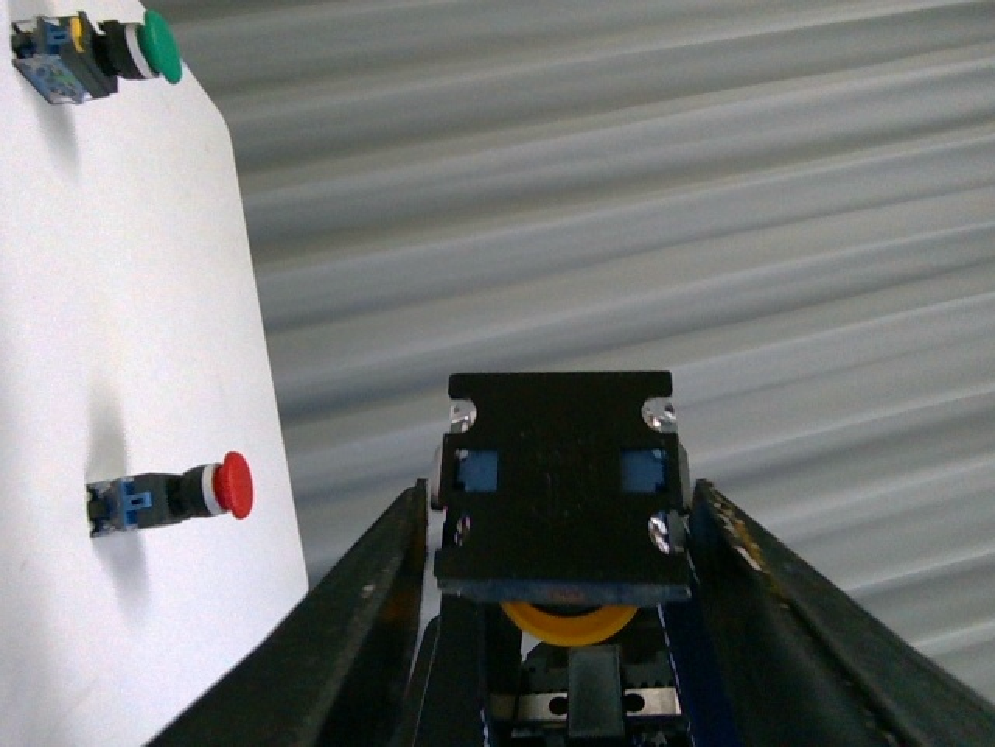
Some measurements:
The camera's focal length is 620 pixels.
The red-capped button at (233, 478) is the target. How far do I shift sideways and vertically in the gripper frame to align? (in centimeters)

Move the gripper 15.4 centimeters left and 14.7 centimeters down.

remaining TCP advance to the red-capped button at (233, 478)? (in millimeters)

Close to 192 millimeters.

